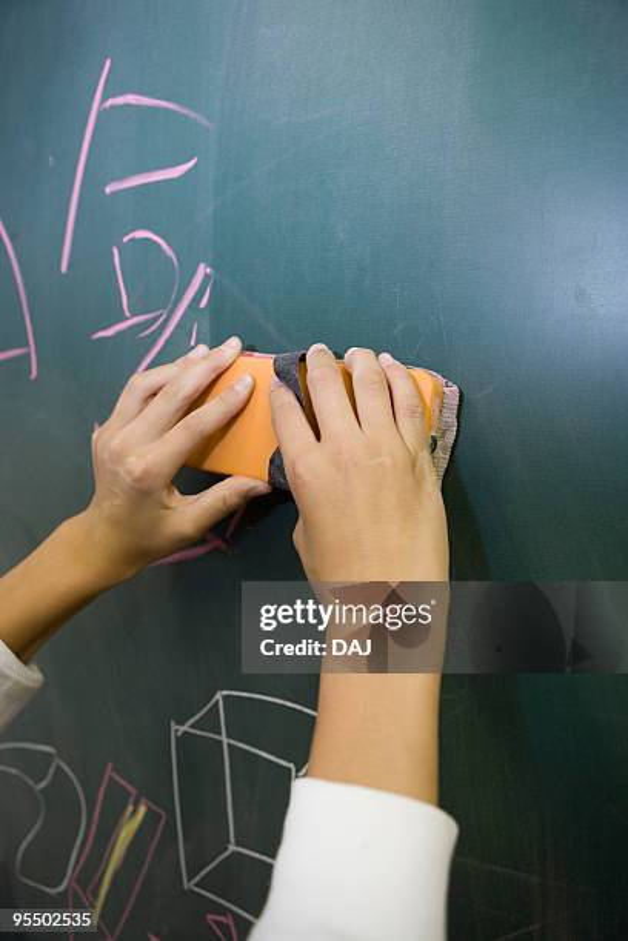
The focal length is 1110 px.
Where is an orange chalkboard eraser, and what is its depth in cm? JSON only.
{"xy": [257, 423], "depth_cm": 59.0}
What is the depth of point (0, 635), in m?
0.616
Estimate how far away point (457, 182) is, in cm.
57.8
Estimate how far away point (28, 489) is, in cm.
76.3
